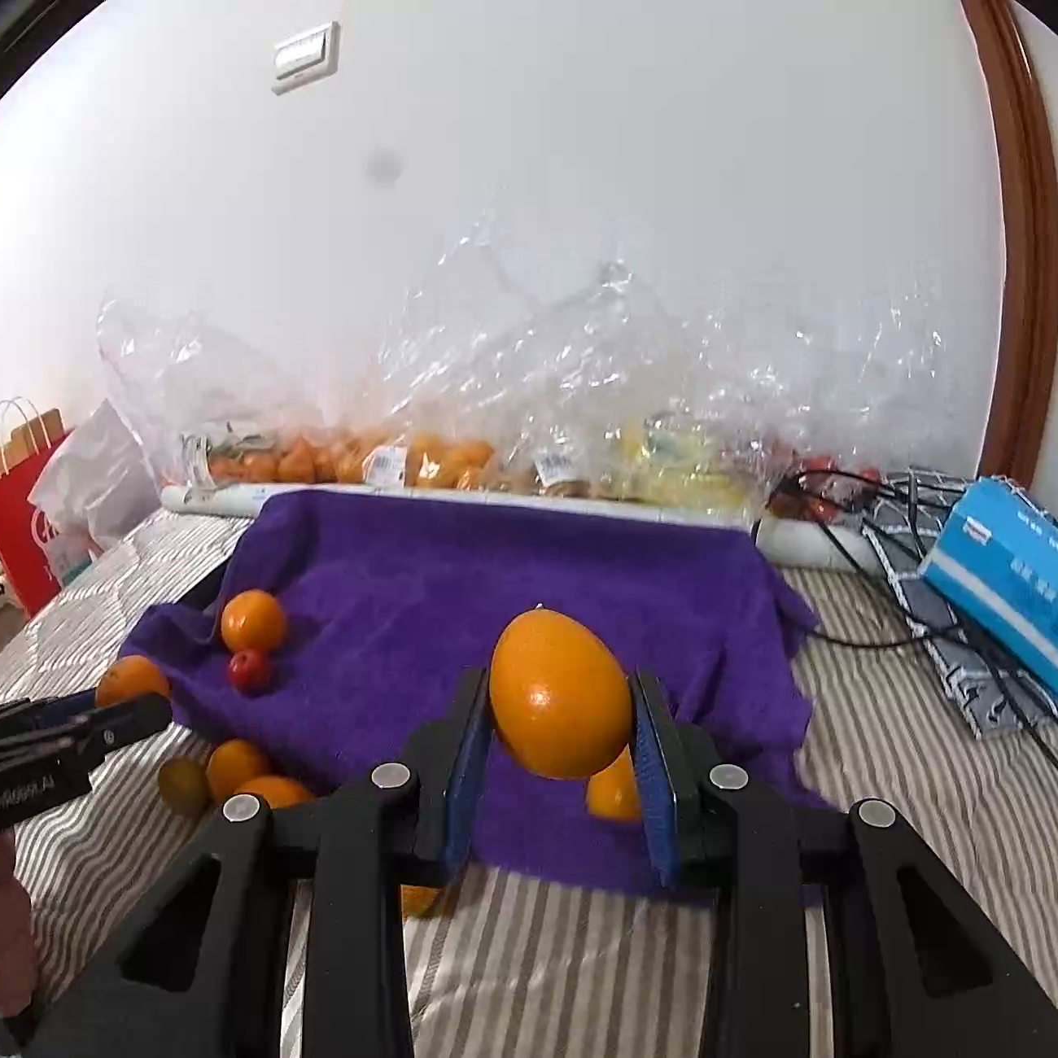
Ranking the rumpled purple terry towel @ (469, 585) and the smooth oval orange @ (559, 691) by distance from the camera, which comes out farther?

The rumpled purple terry towel.

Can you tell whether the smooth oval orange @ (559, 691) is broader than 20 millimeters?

Yes.

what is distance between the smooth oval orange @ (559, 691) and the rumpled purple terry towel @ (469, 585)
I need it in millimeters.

220 millimeters.

